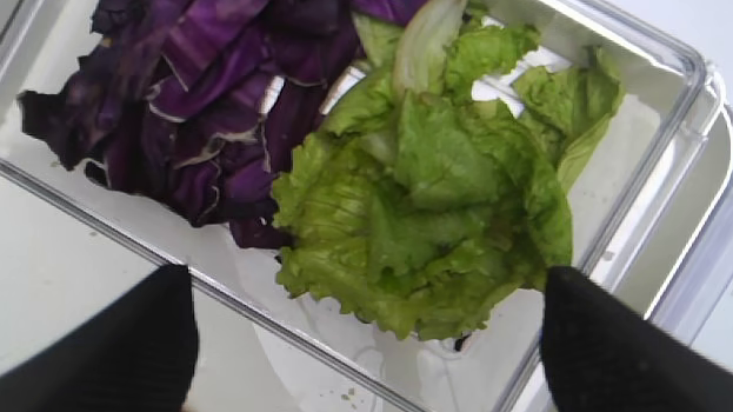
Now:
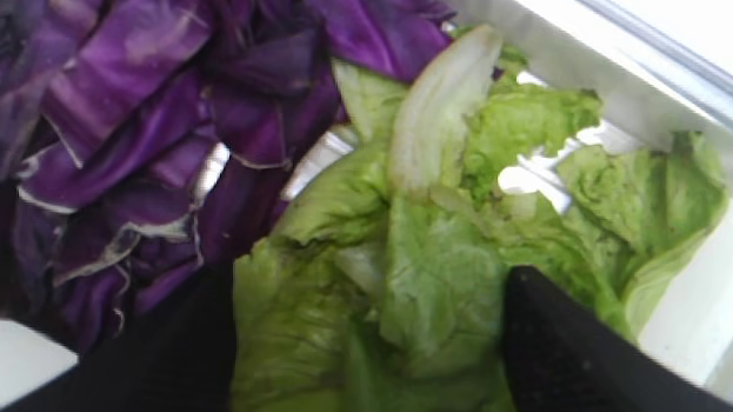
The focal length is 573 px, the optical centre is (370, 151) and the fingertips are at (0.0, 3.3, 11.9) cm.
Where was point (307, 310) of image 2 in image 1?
[341, 186]
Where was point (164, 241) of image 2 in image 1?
[241, 145]
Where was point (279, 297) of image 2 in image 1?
[323, 173]
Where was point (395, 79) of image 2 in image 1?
[395, 24]
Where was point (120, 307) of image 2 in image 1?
[216, 185]
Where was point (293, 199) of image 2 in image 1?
[328, 113]
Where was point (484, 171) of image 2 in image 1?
[459, 84]
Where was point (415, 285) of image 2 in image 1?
[417, 148]
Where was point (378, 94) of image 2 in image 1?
[384, 36]
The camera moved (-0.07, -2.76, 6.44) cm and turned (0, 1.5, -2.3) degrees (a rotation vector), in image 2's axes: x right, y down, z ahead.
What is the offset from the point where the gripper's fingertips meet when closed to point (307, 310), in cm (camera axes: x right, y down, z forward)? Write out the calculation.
Match in image 1: (341, 186)
Lens distortion: small
Without the rotation = (341, 186) rotated by (0, -1.5, 2.3) degrees = (325, 185)
Disparity in y = 185 - 310 = -125 px
Pixels from centre = 185 - 151 = 34 px
Depth = (focal length * move down - pixels from centre * move ahead) / disparity = (573 * (-2.76) - 34 * 6.44) / (-125) = (-1581.48 - 218.96) / (-125) = -1800.44 / (-125) = 14.4 cm
Right of the camera = (x - centre x) * depth / focal length = (307 - 370) * 14.4 / 573 = -1.6 cm
Down from the camera = (y - centre y) * depth / focal length = (310 - 151) * 14.4 / 573 = 4.0 cm
From the fingertips = (right, down, depth) - fingertips = (-1.6, 4.0, 14.4) - (0.0, 3.3, 11.9) = (-1.6, 0.7, 2.5) cm
Is that point where the fingertips would close? no
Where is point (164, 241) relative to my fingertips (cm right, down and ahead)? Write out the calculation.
Match in image 1: (241, 145)
Lens distortion: small
Without the rotation = (241, 145) rotated by (0, -1.5, 2.3) degrees = (225, 139)
Disparity in y = 139 - 241 = -102 px
Pixels from centre = 139 - 151 = -12 px
Depth = (focal length * move down - pixels from centre * move ahead) / disparity = (573 * (-2.76) - (-12) * 6.44) / (-102) = (-1581.48 - (-77.28)) / (-102) = -1504.2 / (-102) = 14.7 cm
Right of the camera = (x - centre x) * depth / focal length = (164 - 370) * 14.7 / 573 = -5.3 cm
Down from the camera = (y - centre y) * depth / focal length = (241 - 151) * 14.7 / 573 = 2.3 cm
From the fingertips = (right, down, depth) - fingertips = (-5.3, 2.3, 14.7) - (0.0, 3.3, 11.9) = (-5.3, -1.0, 2.8) cm
Is that point where the fingertips would close? no
